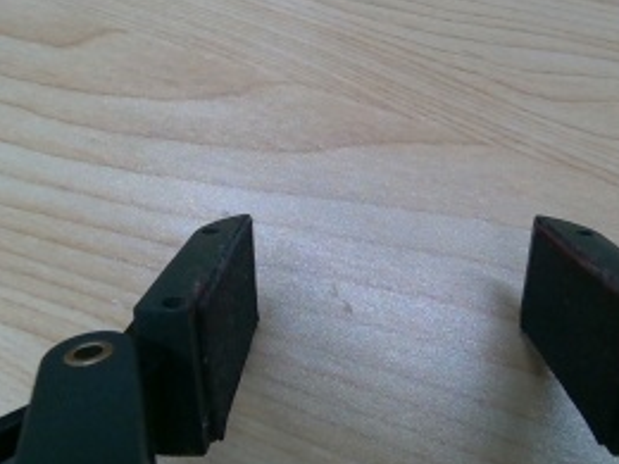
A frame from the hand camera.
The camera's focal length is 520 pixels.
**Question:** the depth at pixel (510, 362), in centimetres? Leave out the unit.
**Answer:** 10.2

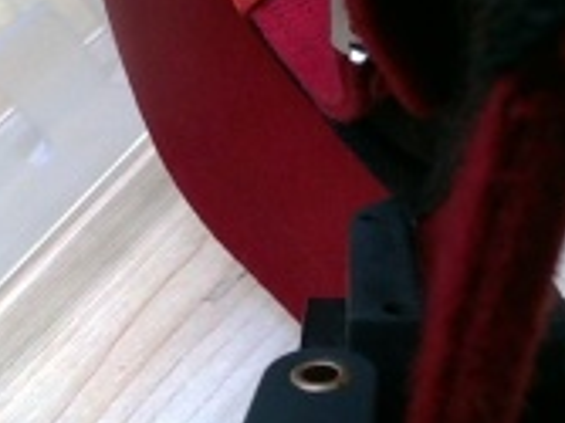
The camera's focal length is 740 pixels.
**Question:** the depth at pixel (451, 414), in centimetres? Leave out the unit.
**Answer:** 6.4

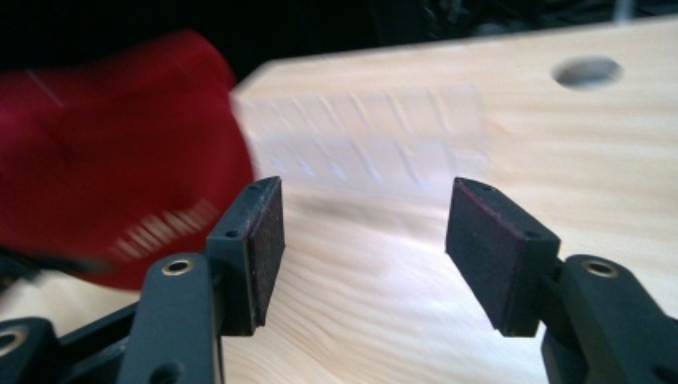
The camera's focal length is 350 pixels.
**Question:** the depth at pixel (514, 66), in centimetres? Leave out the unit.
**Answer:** 38.0

